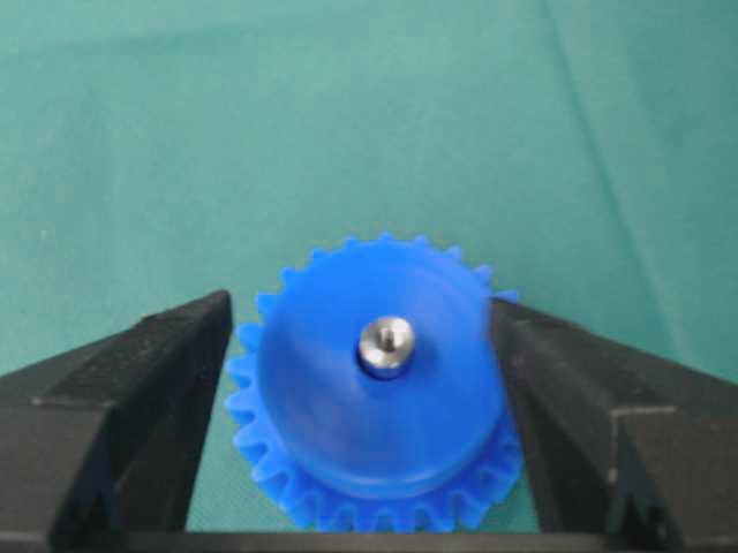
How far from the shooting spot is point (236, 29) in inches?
10.72

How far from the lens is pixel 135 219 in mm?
241

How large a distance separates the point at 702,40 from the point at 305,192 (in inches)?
5.89

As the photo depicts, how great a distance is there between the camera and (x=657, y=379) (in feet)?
0.34

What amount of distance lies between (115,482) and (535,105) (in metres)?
0.20

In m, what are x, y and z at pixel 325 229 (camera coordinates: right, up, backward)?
(-0.012, 0.018, -0.237)

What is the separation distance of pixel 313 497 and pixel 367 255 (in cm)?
5.9

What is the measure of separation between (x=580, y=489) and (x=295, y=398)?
0.07 meters

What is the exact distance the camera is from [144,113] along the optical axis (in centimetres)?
25.8

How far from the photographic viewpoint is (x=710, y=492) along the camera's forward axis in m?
0.08

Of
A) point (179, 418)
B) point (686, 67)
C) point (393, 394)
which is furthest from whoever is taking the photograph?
point (686, 67)

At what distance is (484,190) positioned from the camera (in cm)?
24.1

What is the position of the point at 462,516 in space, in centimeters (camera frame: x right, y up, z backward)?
(2.5, -5.8, -18.9)

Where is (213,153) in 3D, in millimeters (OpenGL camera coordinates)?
(-50, 45, -251)

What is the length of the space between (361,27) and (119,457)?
210 mm

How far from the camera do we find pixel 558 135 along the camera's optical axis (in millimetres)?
248

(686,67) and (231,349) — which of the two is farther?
(686,67)

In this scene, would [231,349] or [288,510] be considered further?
[231,349]

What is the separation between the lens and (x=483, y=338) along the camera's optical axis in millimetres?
175

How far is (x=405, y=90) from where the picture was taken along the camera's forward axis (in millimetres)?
258

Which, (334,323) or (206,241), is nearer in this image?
(334,323)

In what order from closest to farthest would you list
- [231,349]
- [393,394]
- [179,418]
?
1. [179,418]
2. [393,394]
3. [231,349]

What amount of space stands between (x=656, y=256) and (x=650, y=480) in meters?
0.16
